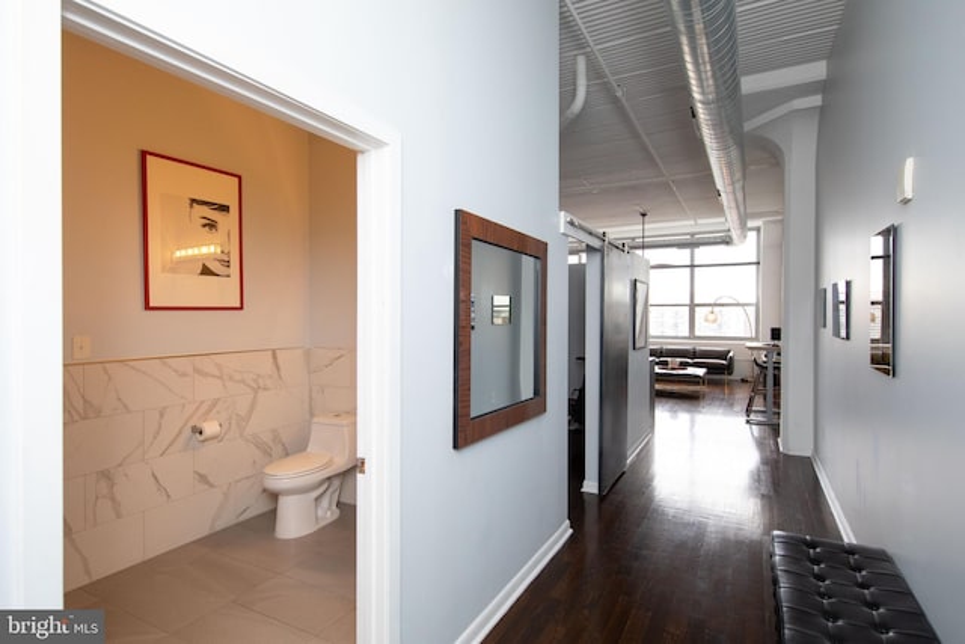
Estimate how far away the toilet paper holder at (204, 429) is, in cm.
306.8
